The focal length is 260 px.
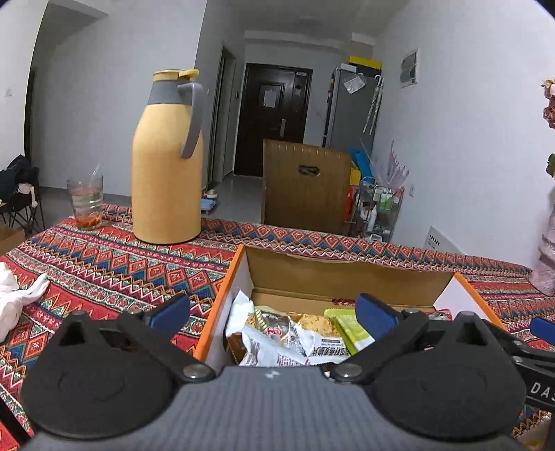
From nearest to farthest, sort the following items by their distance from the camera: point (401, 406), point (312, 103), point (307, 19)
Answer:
point (401, 406), point (307, 19), point (312, 103)

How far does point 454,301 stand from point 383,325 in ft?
0.960

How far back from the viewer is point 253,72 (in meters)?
3.992

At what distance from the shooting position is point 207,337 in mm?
174

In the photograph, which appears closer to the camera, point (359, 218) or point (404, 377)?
point (404, 377)

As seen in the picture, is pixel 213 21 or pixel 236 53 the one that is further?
pixel 236 53

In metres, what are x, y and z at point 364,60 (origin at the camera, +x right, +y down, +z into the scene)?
(1.078, -2.029, 2.448)

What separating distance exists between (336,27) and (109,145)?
349.8 centimetres

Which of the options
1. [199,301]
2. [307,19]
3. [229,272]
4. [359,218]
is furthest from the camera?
[307,19]

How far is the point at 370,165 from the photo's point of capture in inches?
102.63

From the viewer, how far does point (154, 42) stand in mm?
1972

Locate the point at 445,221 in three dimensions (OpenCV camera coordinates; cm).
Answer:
(96.1, -6.0, 122.2)

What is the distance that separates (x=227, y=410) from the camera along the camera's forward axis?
0.045 m

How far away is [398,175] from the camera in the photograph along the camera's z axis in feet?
6.336

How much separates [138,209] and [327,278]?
0.338m

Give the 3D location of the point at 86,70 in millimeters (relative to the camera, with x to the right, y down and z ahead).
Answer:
(-2257, -1947, 2051)

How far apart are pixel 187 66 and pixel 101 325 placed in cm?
274.1

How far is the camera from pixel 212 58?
2492mm

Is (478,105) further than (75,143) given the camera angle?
No

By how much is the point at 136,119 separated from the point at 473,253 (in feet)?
10.038

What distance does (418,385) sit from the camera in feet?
0.155

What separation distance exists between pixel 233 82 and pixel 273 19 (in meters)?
1.232

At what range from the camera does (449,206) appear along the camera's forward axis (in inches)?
47.17
